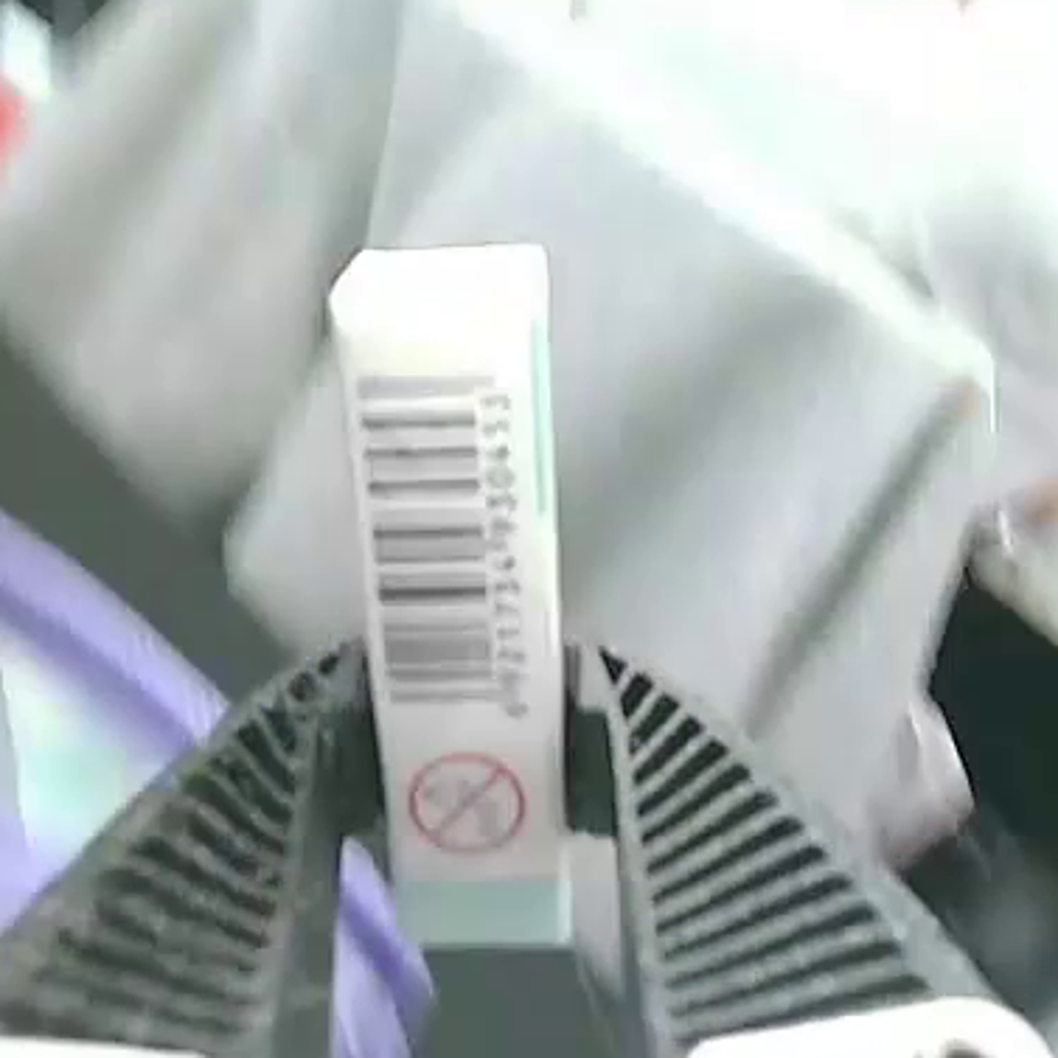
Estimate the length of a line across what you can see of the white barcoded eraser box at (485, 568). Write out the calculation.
Actual size ≈ 1.8 cm
Opposite edges: (362, 573), (555, 566)
Apparent size = sqrt((555 - 362)^2 + (573 - 566)^2) = 193 px
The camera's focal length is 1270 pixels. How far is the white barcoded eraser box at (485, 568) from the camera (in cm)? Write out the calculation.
Distance = focal length * actual size / apparent size = 1270 * 1.8 / 193 = 11.8 cm
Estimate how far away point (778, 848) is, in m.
0.098
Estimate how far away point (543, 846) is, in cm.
13.1
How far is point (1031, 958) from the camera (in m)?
1.433
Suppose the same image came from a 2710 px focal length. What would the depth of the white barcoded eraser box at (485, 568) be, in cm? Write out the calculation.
Distance = focal length * actual size / apparent size = 2710 * 1.8 / 193 = 25.3 cm
